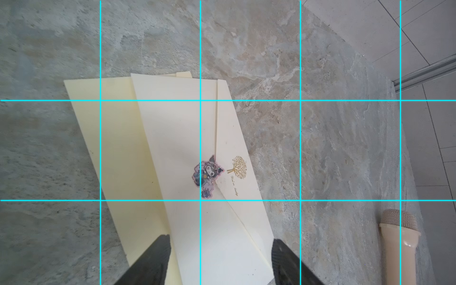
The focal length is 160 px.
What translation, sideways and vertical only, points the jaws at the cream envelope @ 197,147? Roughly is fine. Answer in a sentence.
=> 2 cm left and 2 cm up should do it.
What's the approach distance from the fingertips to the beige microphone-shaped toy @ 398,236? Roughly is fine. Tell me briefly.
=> 12 cm from the fingertips.
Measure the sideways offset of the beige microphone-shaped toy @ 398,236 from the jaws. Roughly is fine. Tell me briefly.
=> For the beige microphone-shaped toy @ 398,236: 31 cm right.
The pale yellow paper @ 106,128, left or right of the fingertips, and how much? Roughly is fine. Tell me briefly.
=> Just about 9 cm left.
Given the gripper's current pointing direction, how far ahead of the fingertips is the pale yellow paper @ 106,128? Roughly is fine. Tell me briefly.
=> Approx. 7 cm.
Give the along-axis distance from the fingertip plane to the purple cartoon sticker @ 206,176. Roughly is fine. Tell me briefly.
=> Approximately 8 cm.
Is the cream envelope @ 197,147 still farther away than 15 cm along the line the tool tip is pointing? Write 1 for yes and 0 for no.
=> 0
